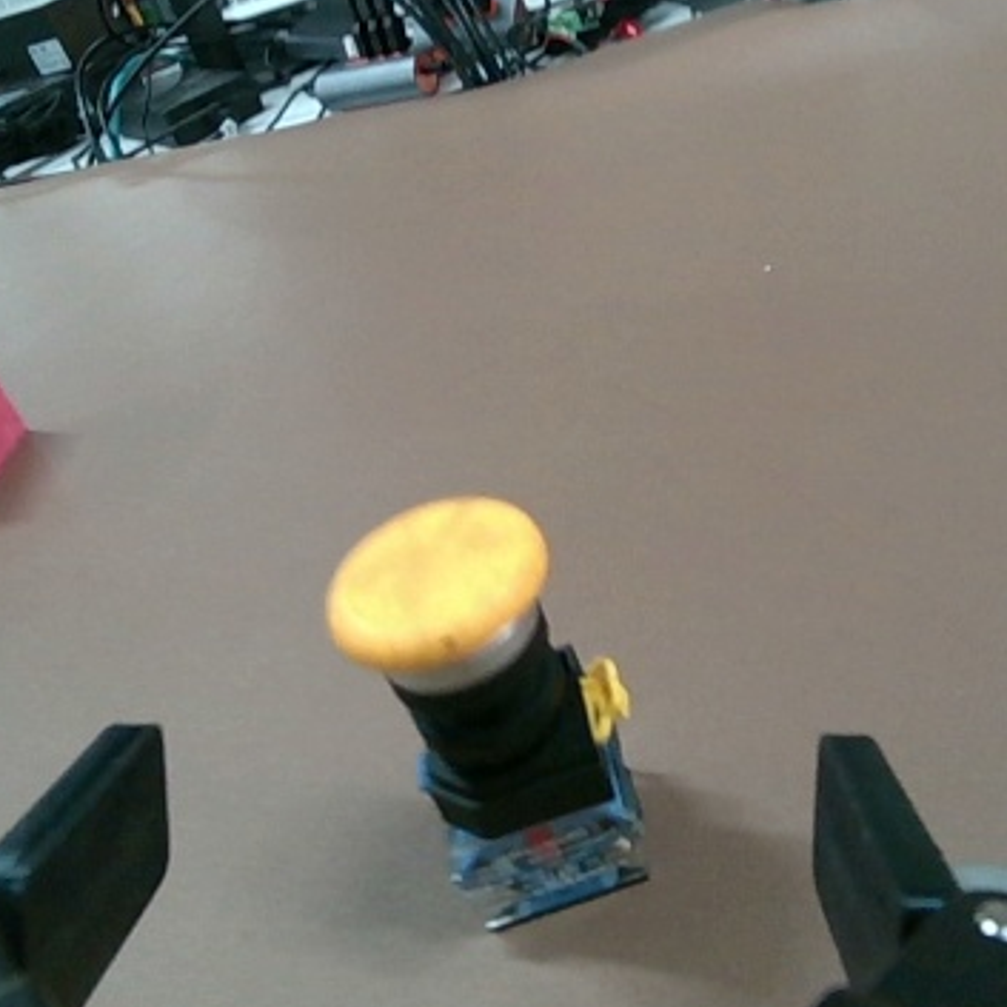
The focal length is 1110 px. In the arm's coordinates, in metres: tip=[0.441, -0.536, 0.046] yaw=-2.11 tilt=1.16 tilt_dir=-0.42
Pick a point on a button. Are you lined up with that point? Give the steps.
Button: at (483, 708)
Going straight down, the gripper lands at: (598, 1003)
Gap right in the image ≈ -0.004 m
Gap up in the image ≈ 0.020 m
Image right, in the arm's axes = (cos(yaw), sin(yaw)) = (cos(-2.11), sin(-2.11)) = (-0.513, -0.858)
Image up, in the arm's axes = (-sin(yaw), cos(yaw)) = (0.858, -0.513)
Move = gap right × image right + gap up × image up = -0.004 × (-0.513, -0.858) + 0.020 × (0.858, -0.513) = (0.019, -0.007) m
Target = tip + move = (0.441, -0.536) + (0.019, -0.007) = (0.460, -0.543) m
Distance to move = √(0.019² + (-0.007)²) = 0.02025 m
Lined up (within 0.02 m)? 0.02025 ≥ 0.02, so no
